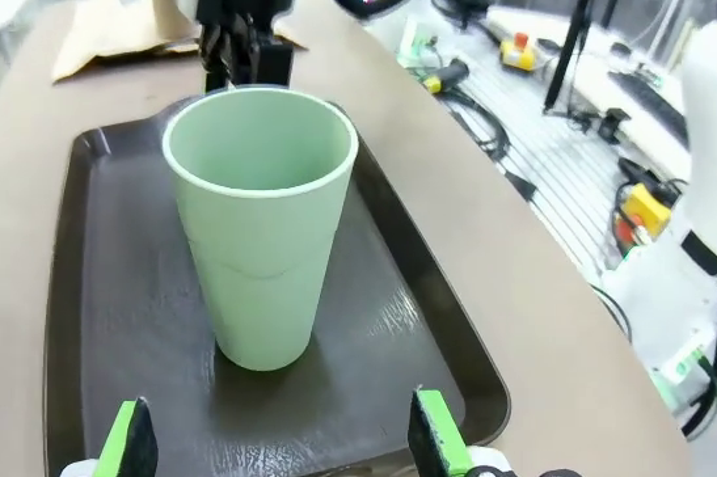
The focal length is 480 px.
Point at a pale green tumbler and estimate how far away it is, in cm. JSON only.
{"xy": [260, 157], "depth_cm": 25.8}
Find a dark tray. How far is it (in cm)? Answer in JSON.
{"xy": [244, 435], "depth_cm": 28.2}
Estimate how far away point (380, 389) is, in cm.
31.0
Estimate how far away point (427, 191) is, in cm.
45.9
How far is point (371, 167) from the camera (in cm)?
43.0
